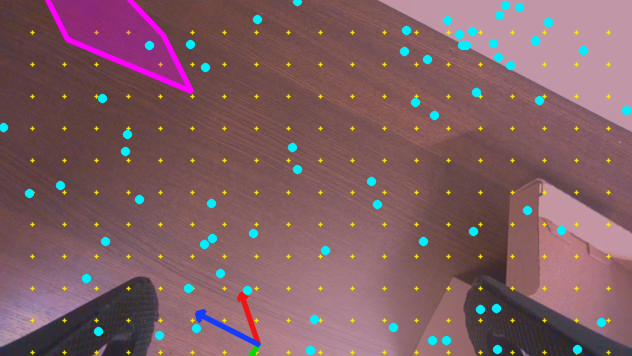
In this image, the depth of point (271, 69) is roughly 395 mm.
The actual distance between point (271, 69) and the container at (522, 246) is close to 340 mm.
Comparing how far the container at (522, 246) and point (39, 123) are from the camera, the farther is point (39, 123).
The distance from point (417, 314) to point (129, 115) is 423 mm.
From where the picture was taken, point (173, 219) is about 376 mm away.
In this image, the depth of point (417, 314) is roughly 395 mm.
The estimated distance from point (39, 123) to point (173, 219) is 190 mm.
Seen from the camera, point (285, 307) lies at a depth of 382 mm.
